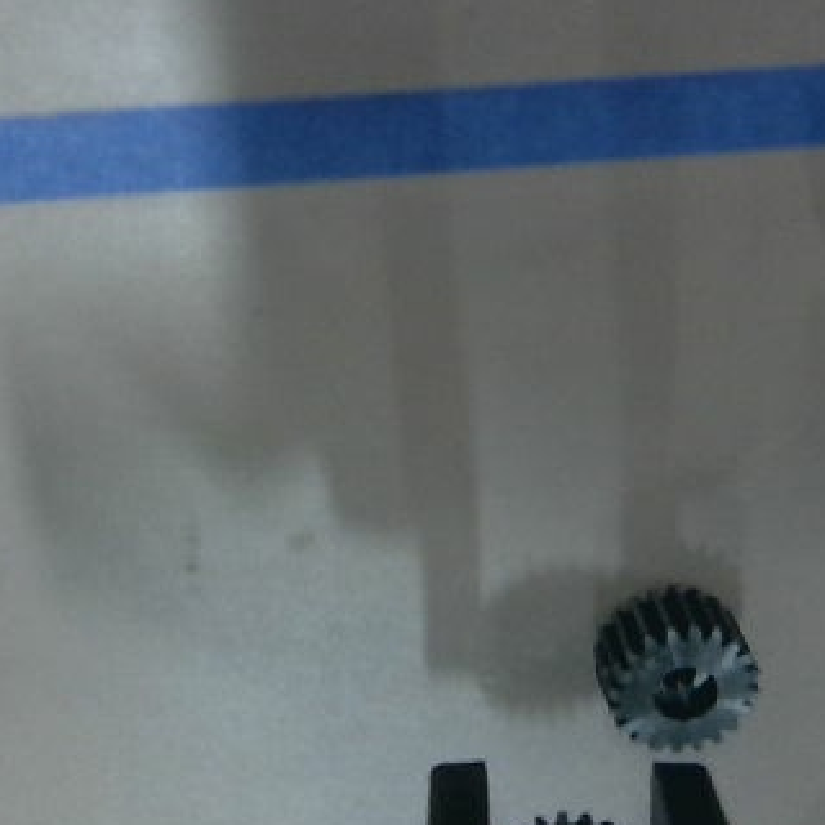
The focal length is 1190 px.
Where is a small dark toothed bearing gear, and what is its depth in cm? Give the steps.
Position in the image: (671, 656)
Edge pixels: (638, 596), (711, 741)
Span in pixels = √((711 - 638)² + (741 - 596)²) = 162 px
Physical span ≈ 2.3 cm
Depth = focal length × physical span / span in pixels = 1190 × 2.3 / 162 = 16.9 cm
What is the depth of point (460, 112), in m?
0.14
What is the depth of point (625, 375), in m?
0.15
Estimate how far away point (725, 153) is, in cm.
14.3
